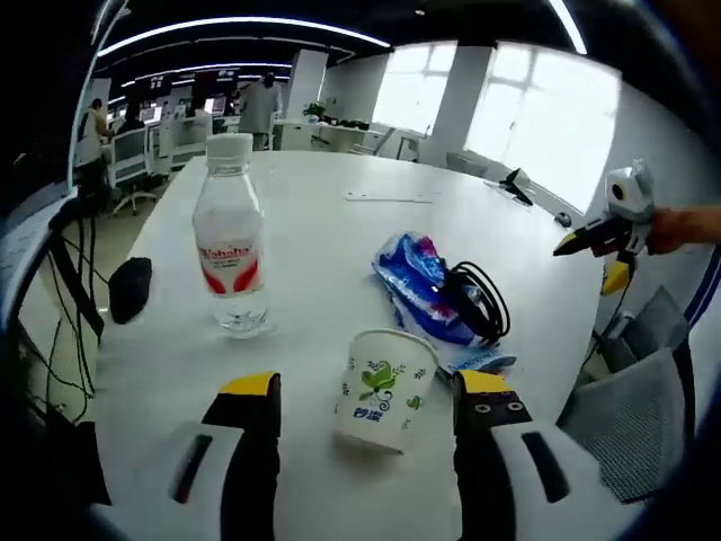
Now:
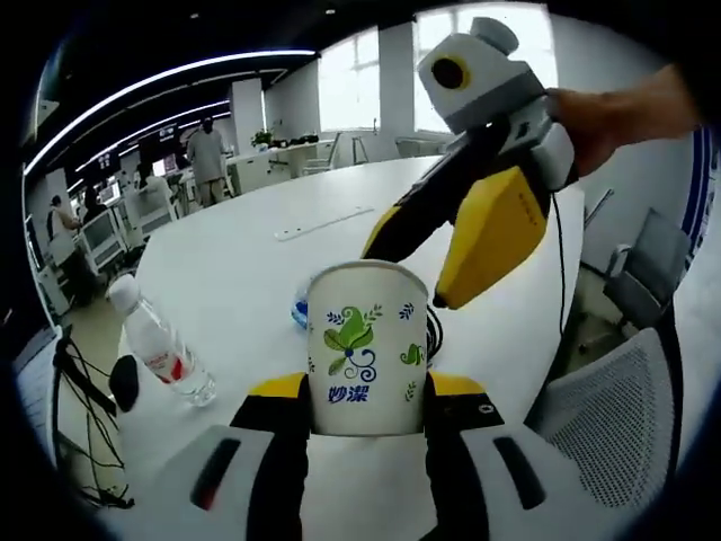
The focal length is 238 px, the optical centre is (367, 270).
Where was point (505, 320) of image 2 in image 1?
[547, 330]
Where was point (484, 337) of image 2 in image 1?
[534, 338]
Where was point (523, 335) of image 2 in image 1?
[560, 346]
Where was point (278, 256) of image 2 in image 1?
[345, 212]
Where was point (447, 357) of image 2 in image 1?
[508, 345]
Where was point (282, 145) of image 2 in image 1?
[332, 123]
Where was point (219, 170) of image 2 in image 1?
[266, 126]
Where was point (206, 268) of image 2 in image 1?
[260, 200]
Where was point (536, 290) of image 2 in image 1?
[569, 316]
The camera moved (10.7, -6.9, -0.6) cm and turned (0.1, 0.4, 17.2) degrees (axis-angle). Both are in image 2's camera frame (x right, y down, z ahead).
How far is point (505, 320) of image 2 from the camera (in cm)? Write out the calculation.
Match in image 1: (547, 330)
Lens distortion: too large to triangulate
Estimated depth ≈ 31.3 cm
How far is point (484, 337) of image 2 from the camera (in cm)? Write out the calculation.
Match in image 1: (534, 338)
Lens distortion: too large to triangulate
Estimated depth ≈ 29.2 cm
